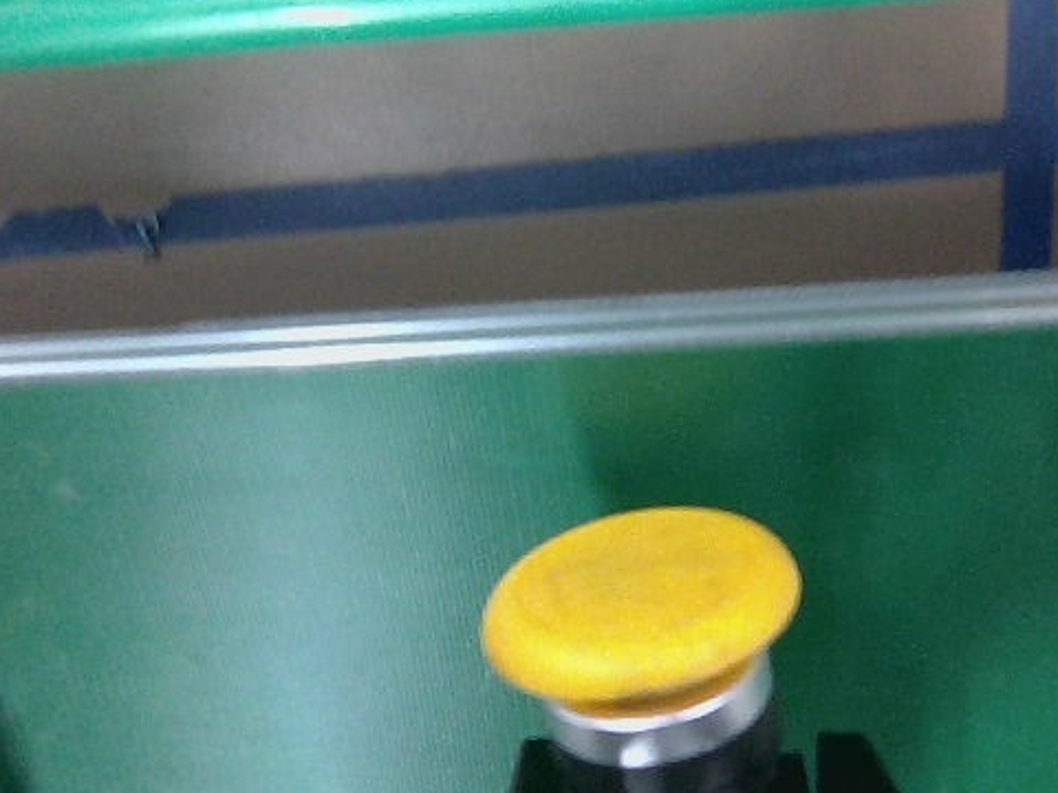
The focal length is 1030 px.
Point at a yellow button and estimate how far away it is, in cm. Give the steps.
Pixel: (640, 613)
Edge pixels: (486, 611), (794, 611)
Span in pixels = 794 - 486 = 308 px
Actual span ≈ 3.9 cm
Distance from the camera = focal length · actual span / span in pixels = 1030 · 3.9 / 308 = 13.0 cm
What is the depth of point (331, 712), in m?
0.19
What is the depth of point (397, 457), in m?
0.17
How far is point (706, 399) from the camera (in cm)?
16.8
